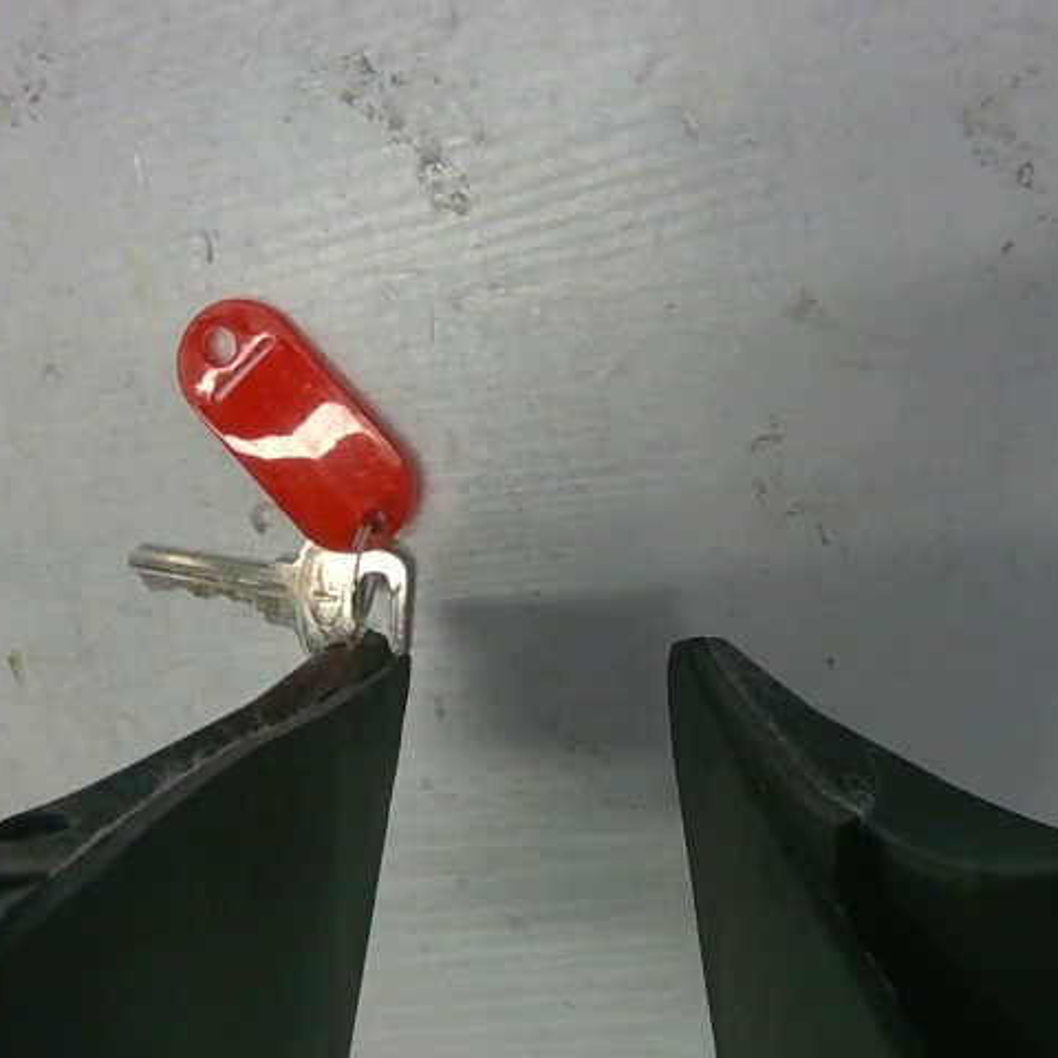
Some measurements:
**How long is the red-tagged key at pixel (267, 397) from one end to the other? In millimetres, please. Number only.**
49

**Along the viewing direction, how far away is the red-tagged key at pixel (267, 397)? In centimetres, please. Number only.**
15.9

